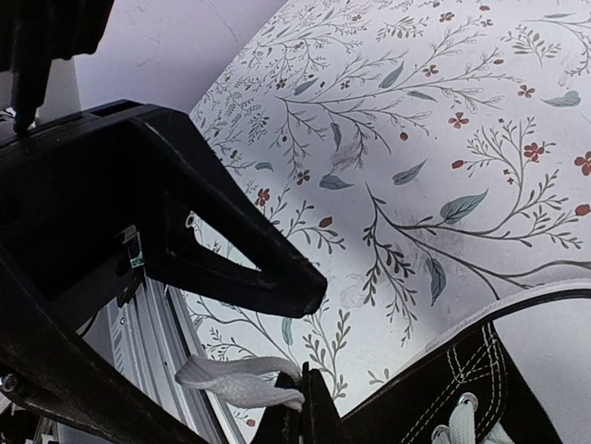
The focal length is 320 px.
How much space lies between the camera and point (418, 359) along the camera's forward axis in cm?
12.6

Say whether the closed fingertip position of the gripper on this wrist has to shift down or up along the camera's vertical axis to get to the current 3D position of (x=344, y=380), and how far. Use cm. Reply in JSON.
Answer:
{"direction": "down", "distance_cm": 4.1}

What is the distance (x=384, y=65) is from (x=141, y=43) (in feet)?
1.580

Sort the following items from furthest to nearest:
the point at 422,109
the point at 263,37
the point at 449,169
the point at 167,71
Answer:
the point at 167,71 > the point at 263,37 > the point at 422,109 > the point at 449,169

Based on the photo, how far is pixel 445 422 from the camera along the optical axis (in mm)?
97

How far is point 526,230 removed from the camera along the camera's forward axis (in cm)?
13.5

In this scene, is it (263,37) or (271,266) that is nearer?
(271,266)

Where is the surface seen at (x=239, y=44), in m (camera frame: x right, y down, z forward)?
(-0.120, -0.367, 0.585)

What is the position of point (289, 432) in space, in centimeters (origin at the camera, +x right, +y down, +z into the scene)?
(-0.2, 4.9, 6.2)

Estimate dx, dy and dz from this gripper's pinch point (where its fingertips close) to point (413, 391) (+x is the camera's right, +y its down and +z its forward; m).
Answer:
(0.049, 0.022, 0.023)

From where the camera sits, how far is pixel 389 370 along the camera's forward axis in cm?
15.3

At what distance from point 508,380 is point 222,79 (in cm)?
56.2

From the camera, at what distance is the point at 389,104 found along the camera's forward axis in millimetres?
235

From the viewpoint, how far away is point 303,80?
0.332 m

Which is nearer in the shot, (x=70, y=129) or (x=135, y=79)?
(x=70, y=129)

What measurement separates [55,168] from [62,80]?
37 millimetres

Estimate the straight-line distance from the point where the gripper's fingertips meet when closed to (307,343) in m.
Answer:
0.104

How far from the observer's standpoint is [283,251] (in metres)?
0.085

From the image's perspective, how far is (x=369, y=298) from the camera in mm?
181

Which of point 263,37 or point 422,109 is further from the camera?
point 263,37

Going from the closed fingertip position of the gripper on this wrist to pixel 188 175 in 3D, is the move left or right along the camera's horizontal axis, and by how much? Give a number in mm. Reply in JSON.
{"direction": "left", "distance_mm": 33}

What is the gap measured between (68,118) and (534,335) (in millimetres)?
183

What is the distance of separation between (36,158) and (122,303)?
39.2 cm

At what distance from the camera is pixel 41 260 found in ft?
0.237

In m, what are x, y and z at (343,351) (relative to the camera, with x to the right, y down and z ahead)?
(0.028, 0.078, 0.176)

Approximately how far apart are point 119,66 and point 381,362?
24.71 inches

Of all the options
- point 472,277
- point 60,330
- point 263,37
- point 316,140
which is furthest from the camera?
point 263,37
